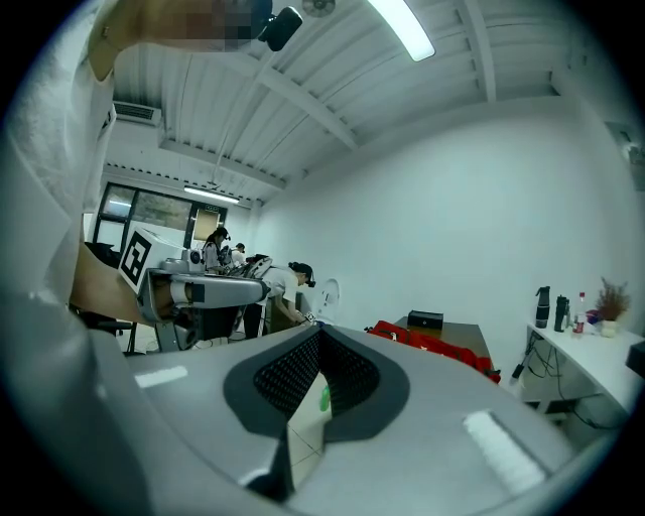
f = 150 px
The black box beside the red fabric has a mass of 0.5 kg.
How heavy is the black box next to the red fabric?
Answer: The black box has a mass of 0.5 kg.
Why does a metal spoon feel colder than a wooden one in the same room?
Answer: Metal conducts heat away from your hand faster than wood does.
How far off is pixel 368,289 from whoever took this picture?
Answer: Approx. 4.7 ft
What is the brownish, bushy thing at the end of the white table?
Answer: A potted plant
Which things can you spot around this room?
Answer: People, a white table, a potted plant, bottles, red fabric, a black box, cables, windows and ceiling lights
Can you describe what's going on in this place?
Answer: This is a wide, fisheye view of a bright white room with a ribbed, sloping ceiling and a long light overhead. A few people are gathered toward the back near the windows, one of them bending over. A white table with several small items stands on the right, and part of a grey device fills the foreground.
